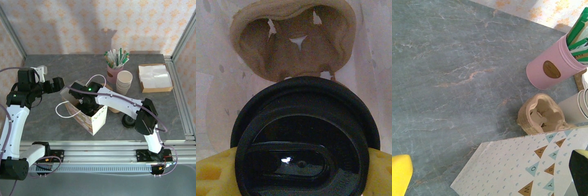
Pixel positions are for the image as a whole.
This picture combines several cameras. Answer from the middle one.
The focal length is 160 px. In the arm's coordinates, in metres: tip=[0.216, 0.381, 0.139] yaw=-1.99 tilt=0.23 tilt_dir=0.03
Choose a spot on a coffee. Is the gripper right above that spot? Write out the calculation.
Coffee: at (303, 139)
Where the gripper would land: (305, 156)
Offset right in the picture ≈ 0.000 m
Offset up in the picture ≈ 0.017 m
Picture right, in the arm's axes = (cos(yaw), sin(yaw)) = (cos(-1.99), sin(-1.99)) = (-0.407, -0.913)
Picture up, in the arm's axes = (-sin(yaw), cos(yaw)) = (0.913, -0.407)
Move = offset right × picture right + offset up × picture up = 0.000 × (-0.407, -0.913) + 0.017 × (0.913, -0.407) = (0.016, -0.007) m
Goal = tip + move = (0.216, 0.381) + (0.016, -0.007) = (0.232, 0.374) m
Length of the move = √(0.016² + (-0.007)²) = 0.017 m
Lined up (within 0.02 m)? 0.017 < 0.02, so yes
